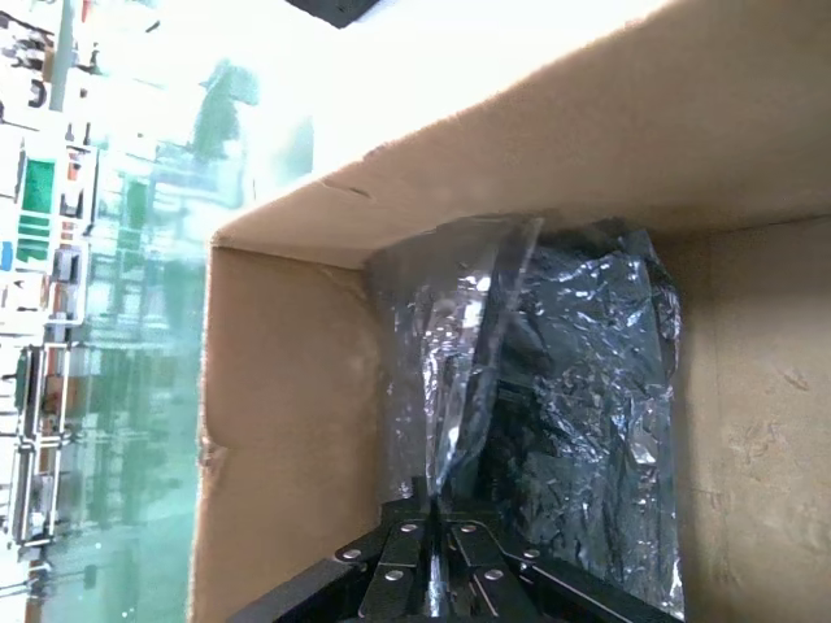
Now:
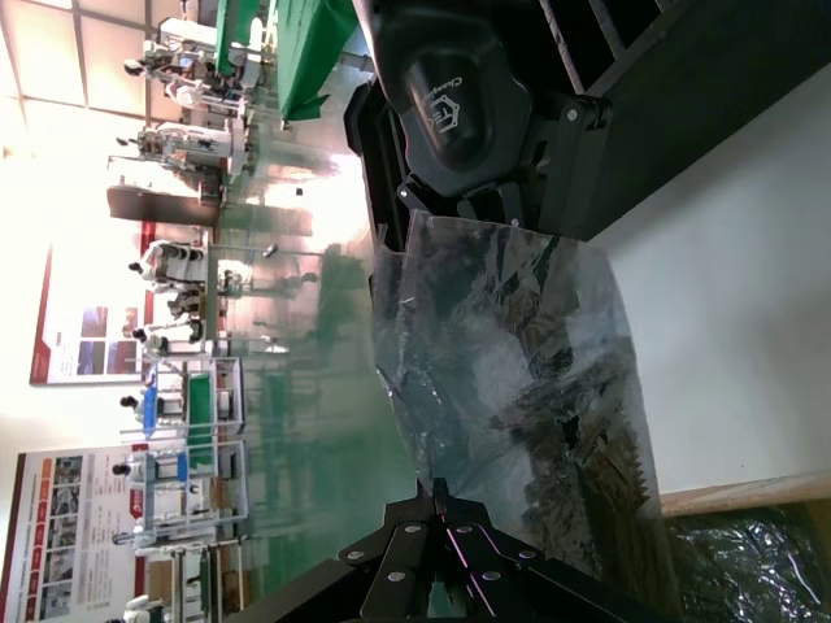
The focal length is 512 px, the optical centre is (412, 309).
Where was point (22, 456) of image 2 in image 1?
out of view
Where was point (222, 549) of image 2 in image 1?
[48, 351]
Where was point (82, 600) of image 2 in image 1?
out of view
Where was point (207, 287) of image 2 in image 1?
[57, 43]
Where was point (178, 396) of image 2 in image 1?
[10, 175]
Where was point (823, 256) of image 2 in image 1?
out of view
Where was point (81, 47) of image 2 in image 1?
out of view
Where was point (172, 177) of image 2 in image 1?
out of view
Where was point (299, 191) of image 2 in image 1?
out of view
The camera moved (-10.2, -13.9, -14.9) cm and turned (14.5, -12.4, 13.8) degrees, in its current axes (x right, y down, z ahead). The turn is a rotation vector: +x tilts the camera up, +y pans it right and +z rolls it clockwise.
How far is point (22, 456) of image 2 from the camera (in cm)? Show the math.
Match in image 1: out of view, so can't triangulate
Depth by eye ≈ 567.8 cm
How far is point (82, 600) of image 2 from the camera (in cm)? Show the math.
Match in image 1: out of view, so can't triangulate
Depth by eye ≈ 540.3 cm
